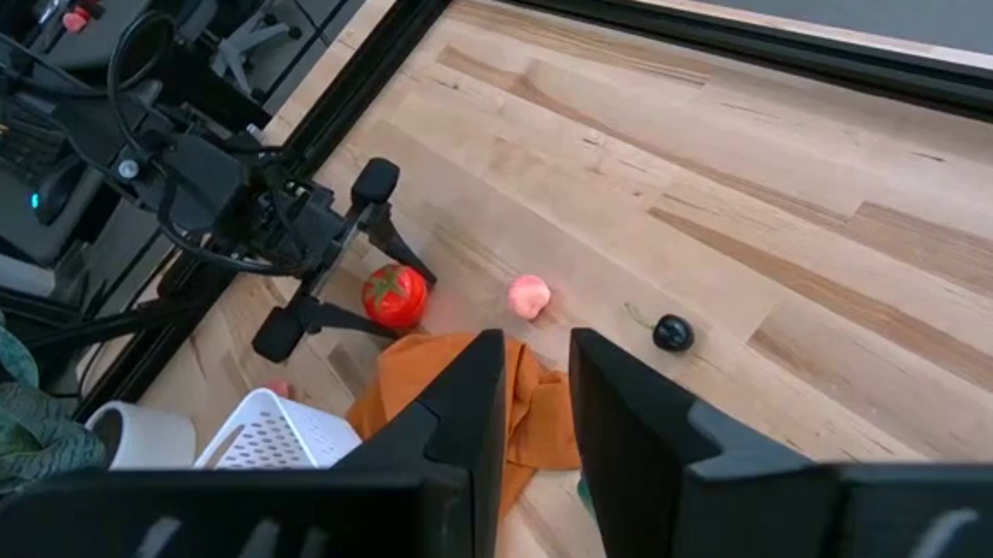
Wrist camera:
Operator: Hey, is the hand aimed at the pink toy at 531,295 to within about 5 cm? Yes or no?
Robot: no
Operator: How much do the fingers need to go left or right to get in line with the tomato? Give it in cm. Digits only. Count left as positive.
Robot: +9.2
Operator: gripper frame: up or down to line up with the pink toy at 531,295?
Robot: down
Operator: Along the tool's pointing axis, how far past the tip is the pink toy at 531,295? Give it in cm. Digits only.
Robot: 28.4
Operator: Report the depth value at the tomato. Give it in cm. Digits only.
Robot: 46.7
